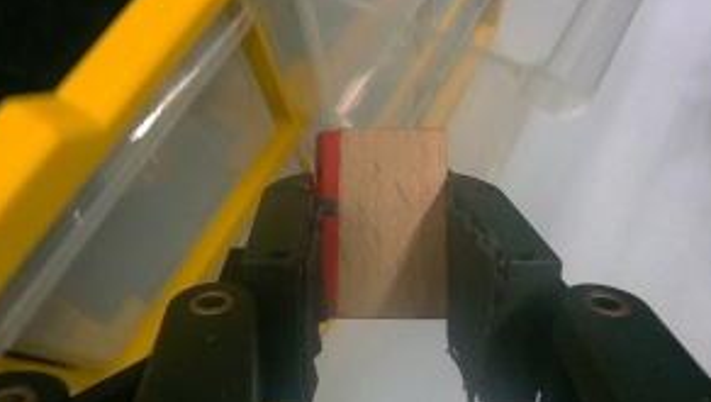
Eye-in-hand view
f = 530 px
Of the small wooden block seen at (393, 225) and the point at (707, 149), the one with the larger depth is the point at (707, 149).
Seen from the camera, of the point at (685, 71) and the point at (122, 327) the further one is the point at (685, 71).
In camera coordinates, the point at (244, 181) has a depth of 209 millimetres.
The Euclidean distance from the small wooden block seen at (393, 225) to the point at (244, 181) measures 132 millimetres.
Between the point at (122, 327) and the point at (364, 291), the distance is 126 millimetres.
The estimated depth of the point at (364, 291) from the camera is 86 millimetres.
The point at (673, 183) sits 415 millimetres from the camera.
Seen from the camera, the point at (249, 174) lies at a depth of 210 millimetres.
